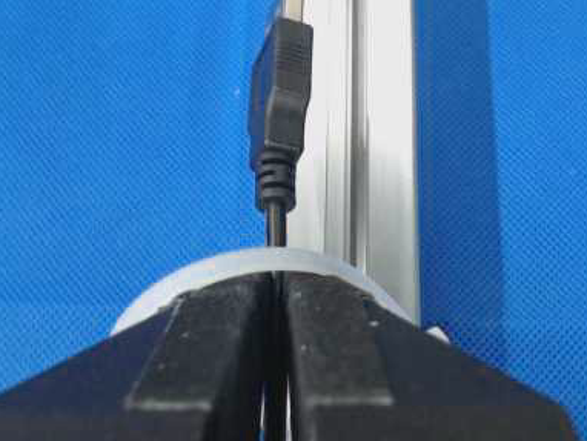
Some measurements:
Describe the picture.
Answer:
A black gripper holds the cable of a black USB plug beside a silver metal rail, over a blue textured surface.
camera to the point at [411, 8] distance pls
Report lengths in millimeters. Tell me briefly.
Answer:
Estimated at 235 mm.
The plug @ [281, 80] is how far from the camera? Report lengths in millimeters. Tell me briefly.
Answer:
Estimated at 165 mm.
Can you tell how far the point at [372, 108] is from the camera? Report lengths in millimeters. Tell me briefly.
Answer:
Roughly 221 mm.
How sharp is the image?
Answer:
Fairly soft and low resolution
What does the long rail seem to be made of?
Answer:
Silvery metal, likely aluminium
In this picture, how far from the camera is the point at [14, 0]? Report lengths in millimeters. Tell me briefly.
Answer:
About 273 mm.
